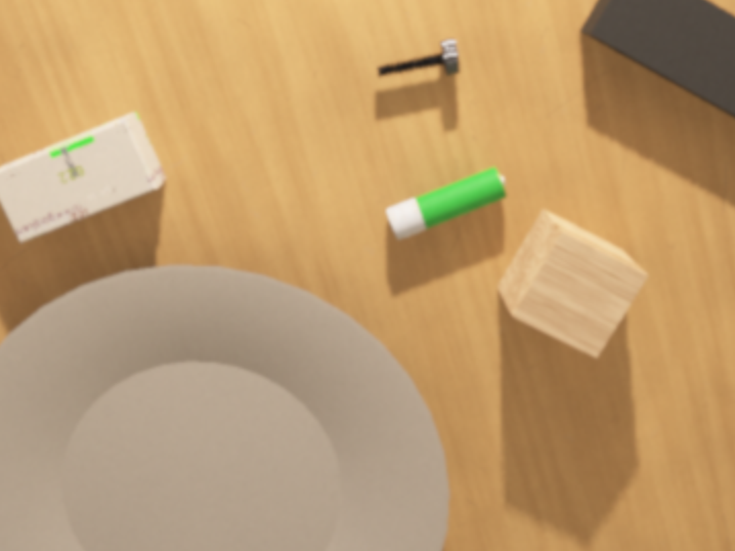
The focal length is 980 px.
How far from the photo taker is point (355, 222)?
0.429 meters

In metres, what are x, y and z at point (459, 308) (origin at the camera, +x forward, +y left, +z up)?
(0.442, -0.041, -0.015)

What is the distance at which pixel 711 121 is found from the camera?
420 mm

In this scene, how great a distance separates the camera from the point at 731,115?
1.357 ft

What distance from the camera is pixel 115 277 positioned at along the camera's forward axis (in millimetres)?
417

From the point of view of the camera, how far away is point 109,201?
40.0 centimetres

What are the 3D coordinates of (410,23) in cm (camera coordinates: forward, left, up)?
(40.5, -1.8, 10.5)

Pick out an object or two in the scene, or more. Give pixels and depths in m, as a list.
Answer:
- battery (447, 203): 0.413 m
- plate (197, 490): 0.461 m
- box (76, 177): 0.396 m
- bolt (424, 62): 0.400 m
- block (697, 46): 0.392 m
- cube (570, 283): 0.397 m

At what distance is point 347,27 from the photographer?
40.4 centimetres

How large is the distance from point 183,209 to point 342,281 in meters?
0.077

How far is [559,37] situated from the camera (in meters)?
0.408

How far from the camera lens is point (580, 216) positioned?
431 millimetres
